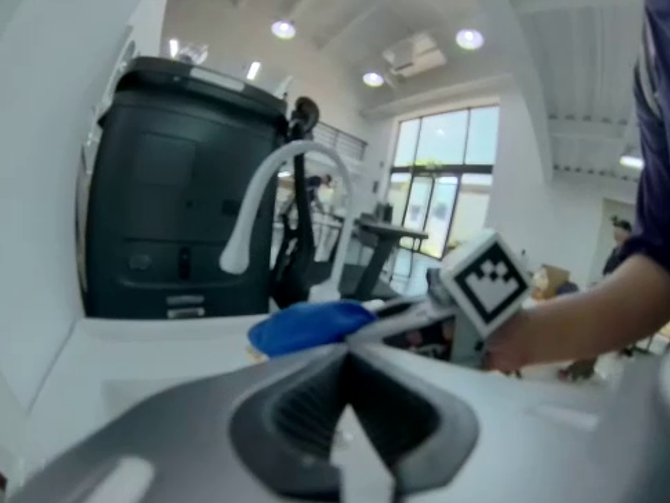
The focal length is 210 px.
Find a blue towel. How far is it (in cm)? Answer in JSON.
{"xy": [308, 324], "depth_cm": 19.4}
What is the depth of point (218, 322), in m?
0.344
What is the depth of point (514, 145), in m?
3.478
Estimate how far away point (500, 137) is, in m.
3.695
